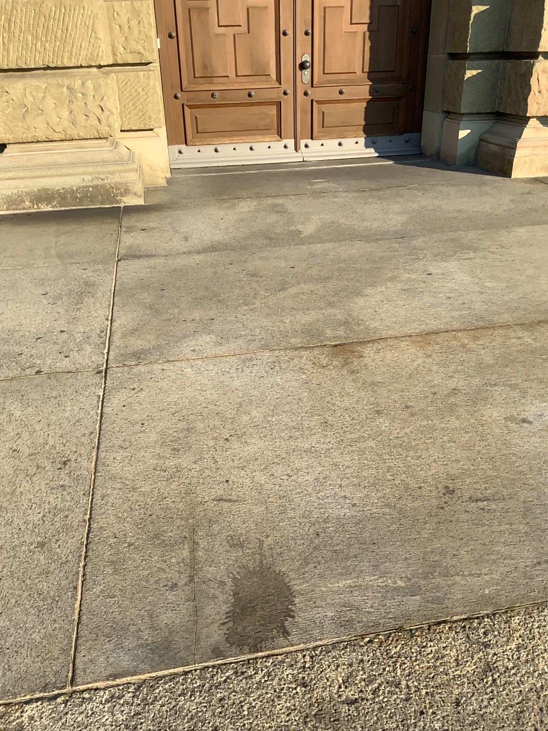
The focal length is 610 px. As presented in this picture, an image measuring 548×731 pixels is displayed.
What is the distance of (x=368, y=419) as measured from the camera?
6.68ft

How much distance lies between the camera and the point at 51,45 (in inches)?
173

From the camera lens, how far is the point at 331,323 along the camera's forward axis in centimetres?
274

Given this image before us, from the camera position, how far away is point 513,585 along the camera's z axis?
4.60 ft

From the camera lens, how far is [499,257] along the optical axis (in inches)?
138

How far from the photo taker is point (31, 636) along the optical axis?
131 cm

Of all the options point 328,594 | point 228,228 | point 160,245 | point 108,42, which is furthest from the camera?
point 108,42

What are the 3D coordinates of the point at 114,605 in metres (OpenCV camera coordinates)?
(-0.36, 0.56, 1.38)

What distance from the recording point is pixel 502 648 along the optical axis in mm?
1259

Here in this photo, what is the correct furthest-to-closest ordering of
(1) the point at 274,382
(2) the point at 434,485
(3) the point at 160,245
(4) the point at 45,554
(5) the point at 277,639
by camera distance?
(3) the point at 160,245
(1) the point at 274,382
(2) the point at 434,485
(4) the point at 45,554
(5) the point at 277,639

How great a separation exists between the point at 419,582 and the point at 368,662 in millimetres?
249

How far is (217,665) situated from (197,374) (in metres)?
1.27

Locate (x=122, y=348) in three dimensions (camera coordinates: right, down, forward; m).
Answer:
(-0.63, -0.04, 2.55)

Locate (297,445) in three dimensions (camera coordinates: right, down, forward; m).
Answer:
(0.08, 0.28, 1.92)

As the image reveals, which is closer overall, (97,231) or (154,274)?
(154,274)

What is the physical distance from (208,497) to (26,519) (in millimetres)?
494

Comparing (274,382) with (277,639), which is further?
(274,382)

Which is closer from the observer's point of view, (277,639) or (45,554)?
(277,639)

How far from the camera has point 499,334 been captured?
259 cm

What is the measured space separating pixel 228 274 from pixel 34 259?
1.23 m

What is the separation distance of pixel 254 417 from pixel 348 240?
6.93 feet

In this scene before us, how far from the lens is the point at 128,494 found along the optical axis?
1.72 m

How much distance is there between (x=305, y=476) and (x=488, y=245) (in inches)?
99.0
